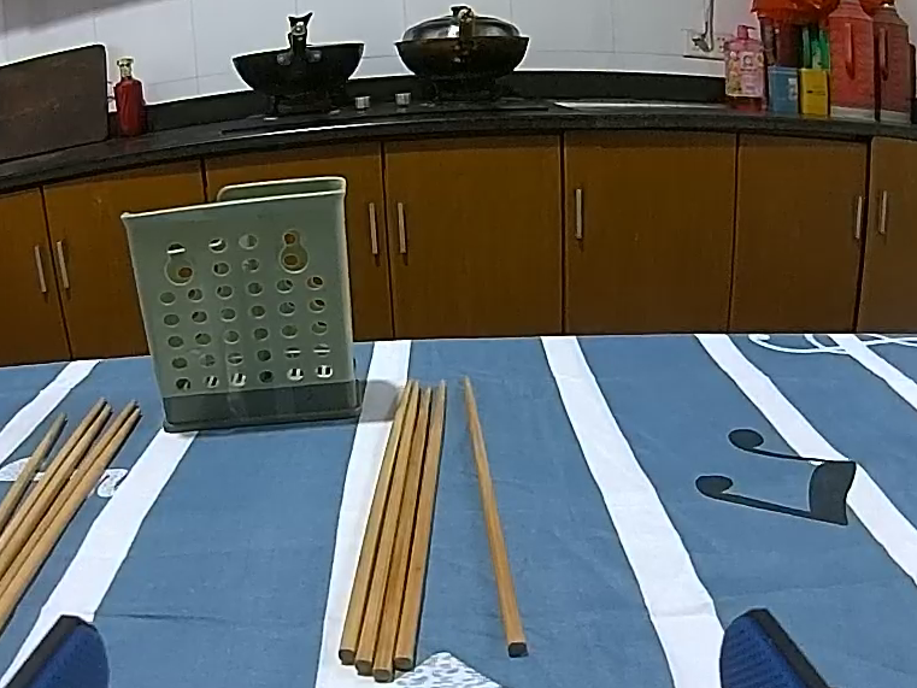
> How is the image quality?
Fairly clear, slightly grainy
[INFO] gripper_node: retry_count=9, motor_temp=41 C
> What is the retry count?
9 retries
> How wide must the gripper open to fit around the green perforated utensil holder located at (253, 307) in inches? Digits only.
5.1
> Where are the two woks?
The two woks are on the stove on the back counter.
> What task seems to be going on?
Chopsticks seem to be getting sorted or placed into a holder.
